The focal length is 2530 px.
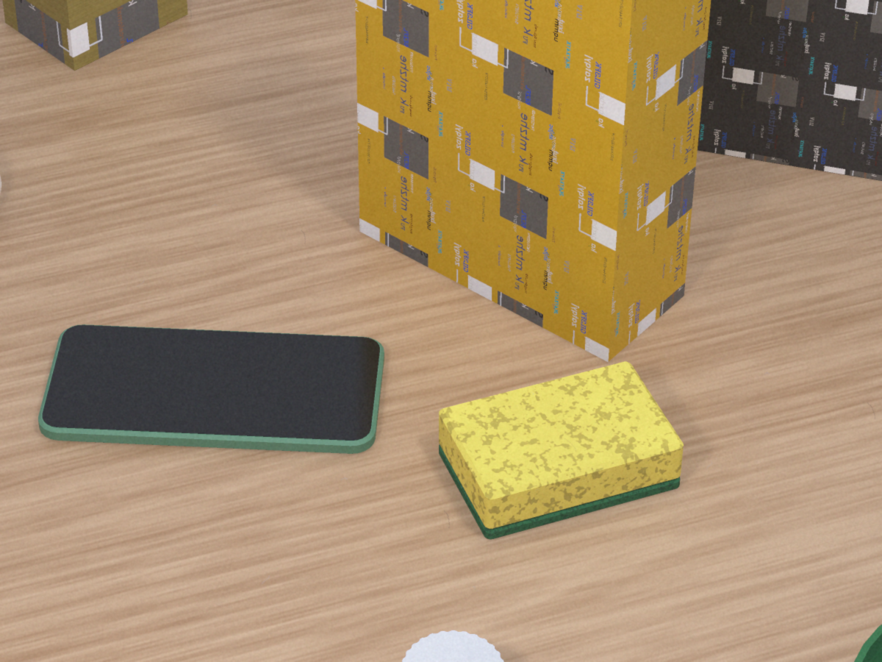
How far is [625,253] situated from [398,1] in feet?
0.52

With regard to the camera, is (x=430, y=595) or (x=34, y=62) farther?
(x=34, y=62)

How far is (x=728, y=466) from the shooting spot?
3.849 ft

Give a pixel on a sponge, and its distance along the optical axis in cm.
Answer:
[559,449], 114.0 cm

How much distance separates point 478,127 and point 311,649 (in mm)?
268

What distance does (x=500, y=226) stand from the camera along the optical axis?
1225 millimetres

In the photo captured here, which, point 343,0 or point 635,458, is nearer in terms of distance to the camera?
point 635,458

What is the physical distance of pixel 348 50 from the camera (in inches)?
56.03

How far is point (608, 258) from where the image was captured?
118.6 cm

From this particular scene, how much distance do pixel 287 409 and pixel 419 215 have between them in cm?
13.4

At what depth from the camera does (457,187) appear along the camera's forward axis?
1.23 metres

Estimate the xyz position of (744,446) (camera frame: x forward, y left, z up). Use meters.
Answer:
(1.183, -0.142, -0.054)

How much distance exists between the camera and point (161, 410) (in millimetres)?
1187

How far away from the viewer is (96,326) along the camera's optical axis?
123.2 cm

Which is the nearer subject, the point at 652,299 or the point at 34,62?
the point at 652,299

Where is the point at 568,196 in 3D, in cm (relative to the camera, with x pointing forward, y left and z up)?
(118.1, -6.0, 6.3)

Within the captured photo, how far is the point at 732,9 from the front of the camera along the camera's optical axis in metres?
1.29

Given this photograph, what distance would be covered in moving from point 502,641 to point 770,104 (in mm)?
372
